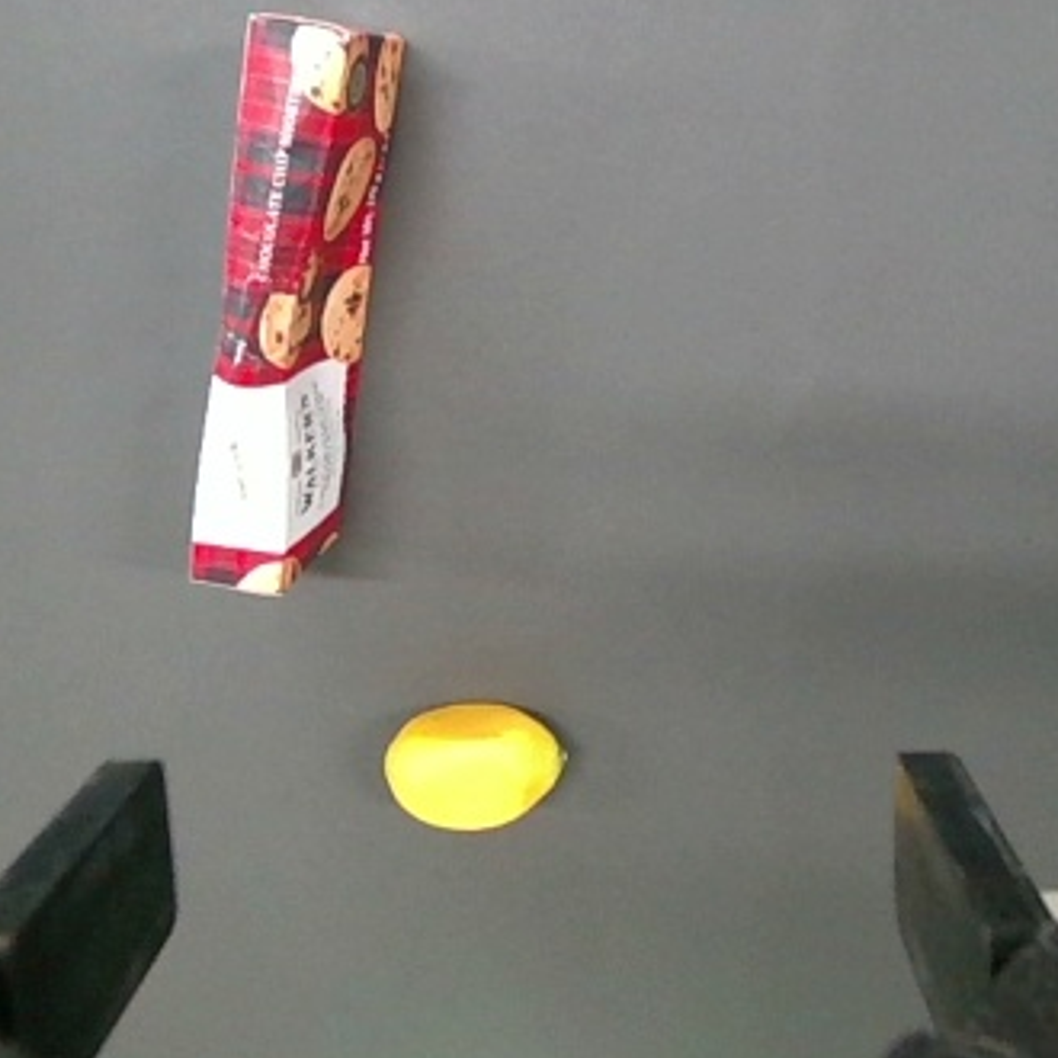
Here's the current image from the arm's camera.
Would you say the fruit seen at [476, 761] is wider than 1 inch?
Yes
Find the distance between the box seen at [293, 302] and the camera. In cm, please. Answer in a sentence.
The box seen at [293, 302] lies at roughly 48.9 centimeters from the camera.
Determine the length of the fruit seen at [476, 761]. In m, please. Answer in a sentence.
In real life, the fruit seen at [476, 761] is about 0.085 meters long.
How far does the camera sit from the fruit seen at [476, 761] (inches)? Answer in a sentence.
Along the camera's viewing axis, the fruit seen at [476, 761] is 22.3 inches out.
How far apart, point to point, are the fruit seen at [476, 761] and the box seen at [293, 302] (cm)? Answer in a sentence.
The actual distance between the fruit seen at [476, 761] and the box seen at [293, 302] is close to 22.9 centimeters.
